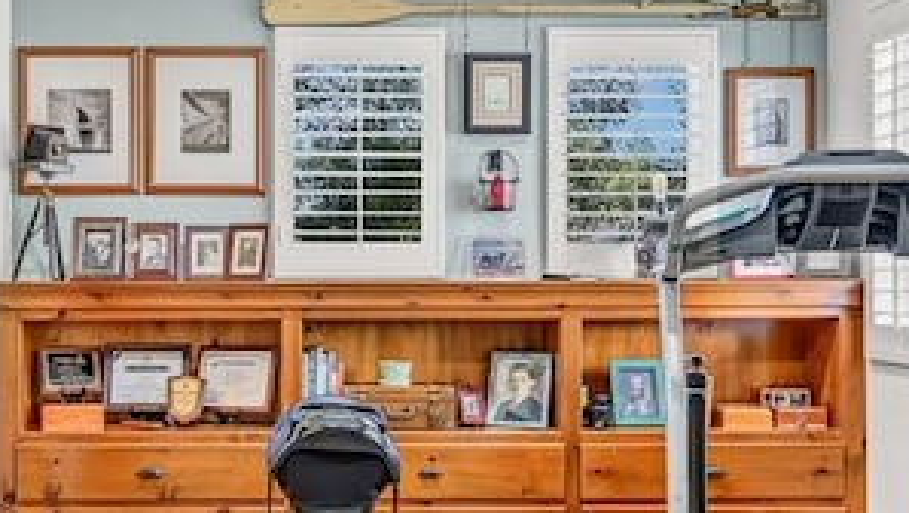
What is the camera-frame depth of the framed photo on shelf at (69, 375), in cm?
566.0
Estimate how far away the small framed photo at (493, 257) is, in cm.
574.6
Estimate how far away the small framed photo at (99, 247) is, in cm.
569.1
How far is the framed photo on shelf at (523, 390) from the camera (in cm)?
559.8
